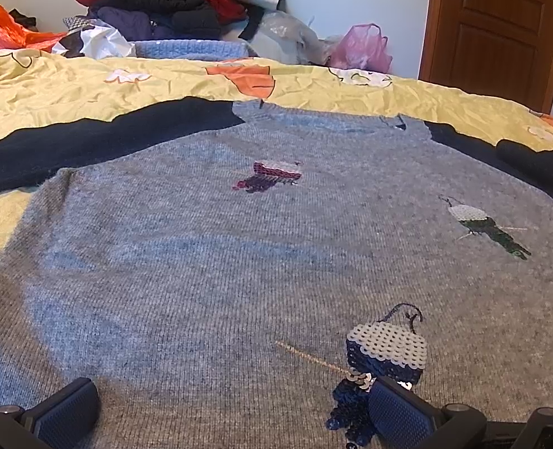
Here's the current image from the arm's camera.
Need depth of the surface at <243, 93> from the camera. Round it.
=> 49 cm
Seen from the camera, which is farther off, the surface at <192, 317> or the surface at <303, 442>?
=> the surface at <192, 317>
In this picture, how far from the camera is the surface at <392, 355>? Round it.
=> 16 cm
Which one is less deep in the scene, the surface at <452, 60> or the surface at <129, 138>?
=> the surface at <129, 138>
